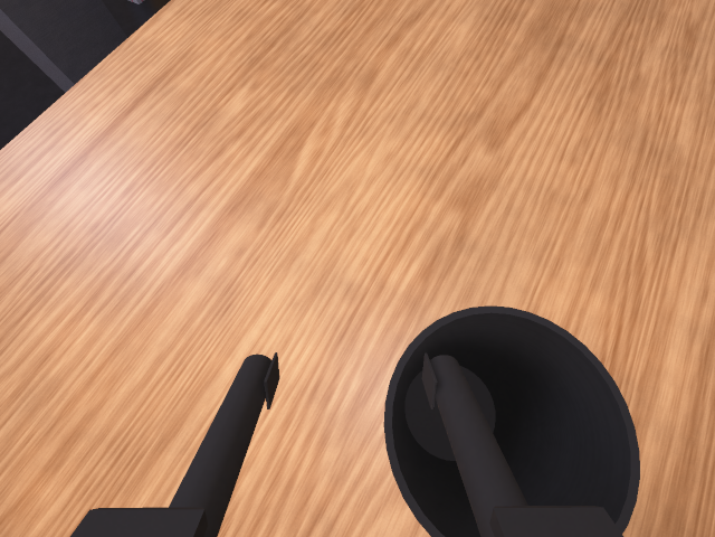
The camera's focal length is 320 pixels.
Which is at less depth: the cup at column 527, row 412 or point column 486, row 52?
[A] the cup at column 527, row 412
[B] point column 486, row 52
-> A
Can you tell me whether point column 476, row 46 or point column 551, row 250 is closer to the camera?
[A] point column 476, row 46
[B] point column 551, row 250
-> B
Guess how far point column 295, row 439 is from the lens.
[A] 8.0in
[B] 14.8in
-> A
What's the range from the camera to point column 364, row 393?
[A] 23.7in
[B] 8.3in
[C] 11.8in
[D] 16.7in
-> B
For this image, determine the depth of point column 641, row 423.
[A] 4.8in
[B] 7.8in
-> B
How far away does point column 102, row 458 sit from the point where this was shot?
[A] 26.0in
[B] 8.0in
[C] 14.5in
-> B
